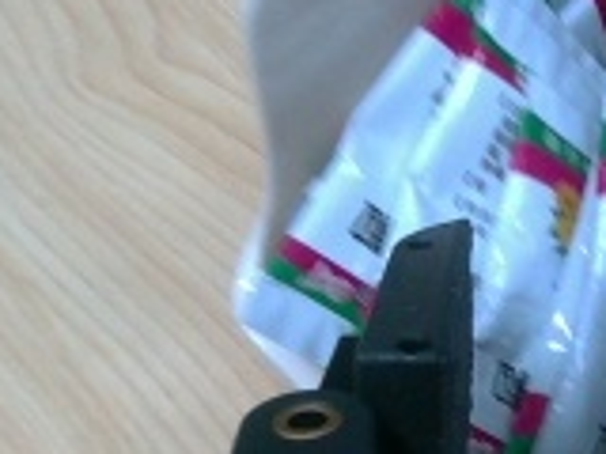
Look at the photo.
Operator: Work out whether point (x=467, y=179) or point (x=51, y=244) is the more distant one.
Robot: My answer is point (x=51, y=244).
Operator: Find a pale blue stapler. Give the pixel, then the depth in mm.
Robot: I can't answer that: there isn't a pale blue stapler in the photo.
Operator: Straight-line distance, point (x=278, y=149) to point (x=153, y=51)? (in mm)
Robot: 159 millimeters or so.
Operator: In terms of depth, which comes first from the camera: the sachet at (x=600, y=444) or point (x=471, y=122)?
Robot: It's the sachet at (x=600, y=444).
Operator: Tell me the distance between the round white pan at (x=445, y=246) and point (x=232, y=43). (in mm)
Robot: I can't answer that: there isn't a round white pan in the photo.
